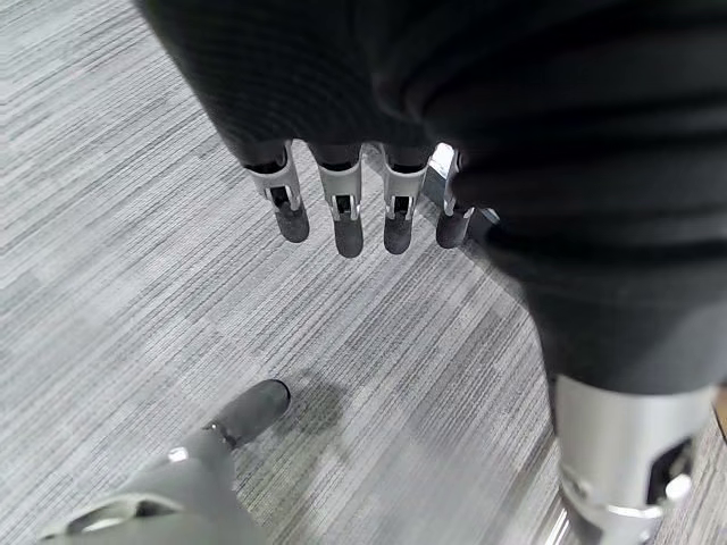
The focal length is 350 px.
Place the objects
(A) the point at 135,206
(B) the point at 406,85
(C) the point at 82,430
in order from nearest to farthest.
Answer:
1. (B) the point at 406,85
2. (C) the point at 82,430
3. (A) the point at 135,206

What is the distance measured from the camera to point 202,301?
1.825 ft

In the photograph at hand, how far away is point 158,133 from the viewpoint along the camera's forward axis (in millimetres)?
597

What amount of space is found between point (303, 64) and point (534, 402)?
67.1 cm

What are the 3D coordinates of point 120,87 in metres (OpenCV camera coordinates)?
(-0.422, -0.346, 0.599)

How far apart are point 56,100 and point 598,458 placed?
0.825 metres

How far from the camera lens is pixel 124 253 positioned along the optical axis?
1.800 ft

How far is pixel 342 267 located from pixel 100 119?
0.461 m

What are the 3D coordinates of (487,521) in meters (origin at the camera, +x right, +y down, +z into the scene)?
(0.182, 0.359, 0.561)

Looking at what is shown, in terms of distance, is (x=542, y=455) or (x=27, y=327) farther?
(x=542, y=455)

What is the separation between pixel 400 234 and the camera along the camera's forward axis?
0.607ft

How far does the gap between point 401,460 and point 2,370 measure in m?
0.578

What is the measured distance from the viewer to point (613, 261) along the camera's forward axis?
60mm

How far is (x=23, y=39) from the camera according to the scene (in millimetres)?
582

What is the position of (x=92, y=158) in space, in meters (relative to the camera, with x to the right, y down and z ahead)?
(-0.444, -0.215, 0.567)

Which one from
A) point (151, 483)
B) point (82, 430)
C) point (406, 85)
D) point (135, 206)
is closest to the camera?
point (406, 85)

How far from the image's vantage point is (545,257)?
0.066m

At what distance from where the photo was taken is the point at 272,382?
0.534 metres

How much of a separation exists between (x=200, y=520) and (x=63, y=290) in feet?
1.770

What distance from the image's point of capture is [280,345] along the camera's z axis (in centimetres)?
56.2

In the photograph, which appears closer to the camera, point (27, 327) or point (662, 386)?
point (662, 386)

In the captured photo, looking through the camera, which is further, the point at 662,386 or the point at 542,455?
the point at 542,455

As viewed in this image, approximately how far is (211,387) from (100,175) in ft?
1.249
